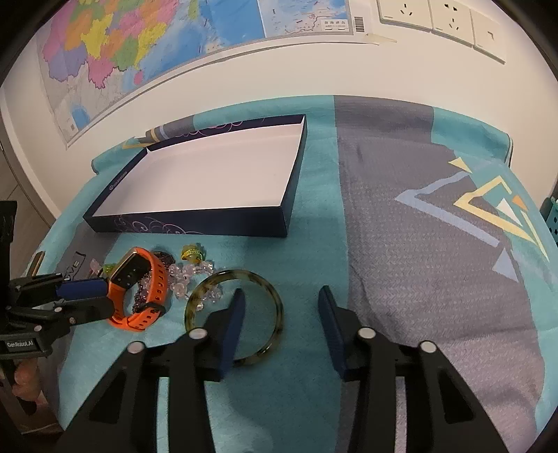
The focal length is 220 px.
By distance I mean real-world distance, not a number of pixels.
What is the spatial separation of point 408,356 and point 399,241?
0.317 feet

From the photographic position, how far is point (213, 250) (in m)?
0.17

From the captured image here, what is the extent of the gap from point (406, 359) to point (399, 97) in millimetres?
364

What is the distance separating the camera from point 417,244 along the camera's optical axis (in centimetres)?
13.6

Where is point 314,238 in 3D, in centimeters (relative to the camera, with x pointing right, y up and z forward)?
(2.5, 0.2, 15.8)

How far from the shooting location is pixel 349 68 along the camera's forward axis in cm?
23.7

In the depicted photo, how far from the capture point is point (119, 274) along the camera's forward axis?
0.465ft

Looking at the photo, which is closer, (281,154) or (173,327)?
(173,327)

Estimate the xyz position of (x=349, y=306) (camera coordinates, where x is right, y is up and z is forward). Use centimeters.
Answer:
(4.2, -3.9, 11.9)

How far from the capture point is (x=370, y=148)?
0.22 m

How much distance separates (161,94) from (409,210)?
1.535ft

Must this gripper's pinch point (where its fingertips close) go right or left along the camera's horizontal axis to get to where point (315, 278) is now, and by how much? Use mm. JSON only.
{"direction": "right", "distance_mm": 21}

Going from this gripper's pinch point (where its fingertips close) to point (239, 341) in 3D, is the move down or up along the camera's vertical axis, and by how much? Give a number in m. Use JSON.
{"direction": "down", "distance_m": 0.024}

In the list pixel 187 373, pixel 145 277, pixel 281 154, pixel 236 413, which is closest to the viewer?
pixel 187 373

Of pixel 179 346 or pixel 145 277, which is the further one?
pixel 145 277

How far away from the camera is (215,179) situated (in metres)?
0.23

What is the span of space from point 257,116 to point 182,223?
0.24 meters

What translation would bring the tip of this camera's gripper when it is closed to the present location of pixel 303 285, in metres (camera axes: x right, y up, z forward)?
(0.014, 0.008, 0.006)

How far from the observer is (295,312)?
12.4 cm

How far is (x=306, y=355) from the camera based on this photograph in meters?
0.10

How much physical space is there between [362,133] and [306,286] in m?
0.23

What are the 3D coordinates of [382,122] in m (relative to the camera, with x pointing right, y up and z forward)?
(0.163, 0.189, 0.274)

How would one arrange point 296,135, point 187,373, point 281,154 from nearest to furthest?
1. point 187,373
2. point 281,154
3. point 296,135

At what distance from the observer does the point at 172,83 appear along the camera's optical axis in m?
0.29

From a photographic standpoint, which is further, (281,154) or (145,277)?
(281,154)

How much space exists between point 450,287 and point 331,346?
0.319 ft

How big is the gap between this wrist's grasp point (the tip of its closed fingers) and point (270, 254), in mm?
39
